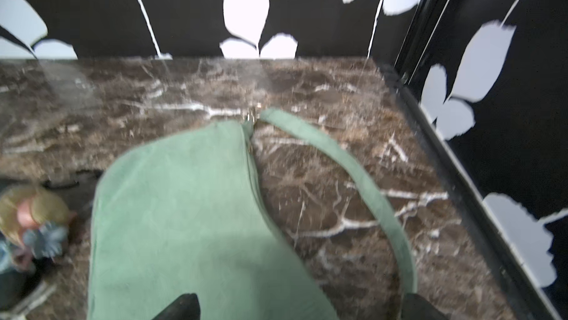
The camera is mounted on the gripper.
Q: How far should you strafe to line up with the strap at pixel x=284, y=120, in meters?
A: About 0.02 meters to the left.
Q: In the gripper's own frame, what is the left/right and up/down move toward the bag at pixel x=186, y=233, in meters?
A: The gripper should go 0.10 meters to the left and 0.03 meters down.
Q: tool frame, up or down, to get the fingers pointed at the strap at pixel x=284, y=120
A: You'd move up.
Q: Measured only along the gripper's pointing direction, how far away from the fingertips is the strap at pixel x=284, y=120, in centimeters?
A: Approximately 23 centimeters.
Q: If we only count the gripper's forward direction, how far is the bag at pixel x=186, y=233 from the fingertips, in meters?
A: 0.08 meters forward.
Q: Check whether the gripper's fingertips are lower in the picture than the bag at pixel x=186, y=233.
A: Yes.
